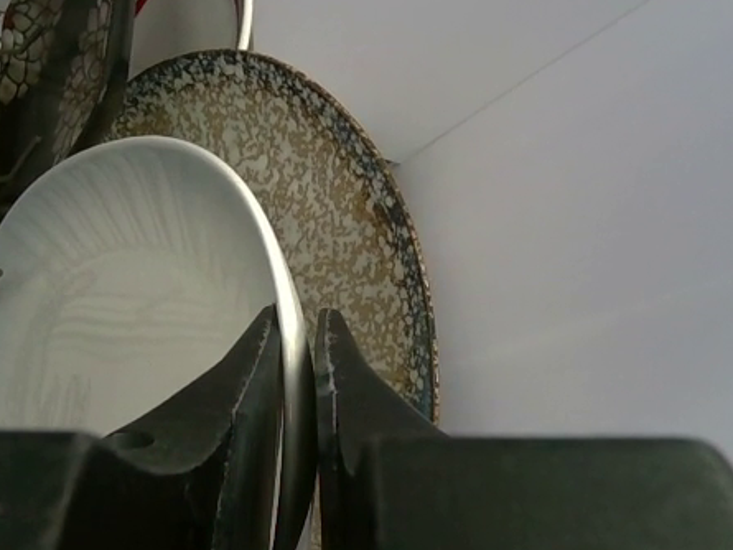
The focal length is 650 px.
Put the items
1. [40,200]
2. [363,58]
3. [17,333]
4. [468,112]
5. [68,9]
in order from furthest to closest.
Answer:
[468,112], [363,58], [68,9], [17,333], [40,200]

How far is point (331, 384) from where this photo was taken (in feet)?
0.318

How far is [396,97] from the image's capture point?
2.072ft

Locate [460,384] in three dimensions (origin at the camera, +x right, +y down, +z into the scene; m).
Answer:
(0.093, 0.108, 0.653)

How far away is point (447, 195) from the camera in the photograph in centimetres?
69.3

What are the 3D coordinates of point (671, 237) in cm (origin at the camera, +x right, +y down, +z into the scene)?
(24.0, -3.0, 52.0)

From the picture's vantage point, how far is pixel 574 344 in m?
0.571

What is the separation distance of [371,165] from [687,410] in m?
0.384

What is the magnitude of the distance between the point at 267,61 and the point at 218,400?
0.205 meters

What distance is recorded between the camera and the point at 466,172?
0.677 m

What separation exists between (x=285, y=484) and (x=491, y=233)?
54.7 centimetres

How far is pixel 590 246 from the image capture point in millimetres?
570

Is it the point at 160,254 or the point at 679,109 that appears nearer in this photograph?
the point at 160,254

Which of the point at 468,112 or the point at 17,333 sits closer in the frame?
the point at 17,333

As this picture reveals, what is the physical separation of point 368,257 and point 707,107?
0.392m

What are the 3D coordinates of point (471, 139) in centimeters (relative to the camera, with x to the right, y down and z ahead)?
(10.9, -14.2, 67.6)

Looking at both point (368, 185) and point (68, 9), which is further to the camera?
point (68, 9)

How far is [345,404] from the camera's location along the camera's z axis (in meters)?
0.090

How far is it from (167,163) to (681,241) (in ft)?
1.429

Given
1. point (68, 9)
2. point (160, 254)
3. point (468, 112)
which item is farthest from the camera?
point (468, 112)

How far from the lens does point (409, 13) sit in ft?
1.721

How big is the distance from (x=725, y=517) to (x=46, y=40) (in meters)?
0.403

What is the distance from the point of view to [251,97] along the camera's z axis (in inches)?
11.07
